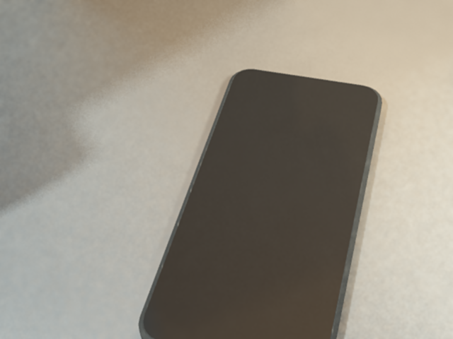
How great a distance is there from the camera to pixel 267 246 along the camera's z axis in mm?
291

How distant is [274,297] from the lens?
10.88 inches

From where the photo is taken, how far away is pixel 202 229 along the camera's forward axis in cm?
29.7

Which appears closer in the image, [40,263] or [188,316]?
[188,316]

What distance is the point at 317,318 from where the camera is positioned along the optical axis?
27.0 centimetres

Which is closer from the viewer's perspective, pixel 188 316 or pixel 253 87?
pixel 188 316

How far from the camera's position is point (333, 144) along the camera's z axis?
32.2 centimetres

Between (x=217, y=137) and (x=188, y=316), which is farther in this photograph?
(x=217, y=137)

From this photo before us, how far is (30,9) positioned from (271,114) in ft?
0.511

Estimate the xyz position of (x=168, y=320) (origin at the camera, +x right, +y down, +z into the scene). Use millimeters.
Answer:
(-21, 55, 273)

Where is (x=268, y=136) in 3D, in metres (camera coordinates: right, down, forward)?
(0.018, -0.014, 0.327)

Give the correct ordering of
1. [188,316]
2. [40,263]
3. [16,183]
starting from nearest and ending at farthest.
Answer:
[188,316]
[40,263]
[16,183]

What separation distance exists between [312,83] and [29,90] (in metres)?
0.136

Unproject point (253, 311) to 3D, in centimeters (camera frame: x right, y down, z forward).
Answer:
(1.0, 5.2, 27.3)

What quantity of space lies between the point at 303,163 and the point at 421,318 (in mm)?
80

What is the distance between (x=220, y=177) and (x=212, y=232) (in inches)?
1.10

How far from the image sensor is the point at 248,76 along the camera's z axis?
351mm

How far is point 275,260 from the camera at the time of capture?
287 mm

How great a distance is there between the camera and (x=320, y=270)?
0.283m

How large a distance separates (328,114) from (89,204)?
111 millimetres

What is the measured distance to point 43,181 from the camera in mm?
328

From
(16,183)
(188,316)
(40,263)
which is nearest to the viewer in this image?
(188,316)

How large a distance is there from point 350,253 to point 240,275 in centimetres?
4.3
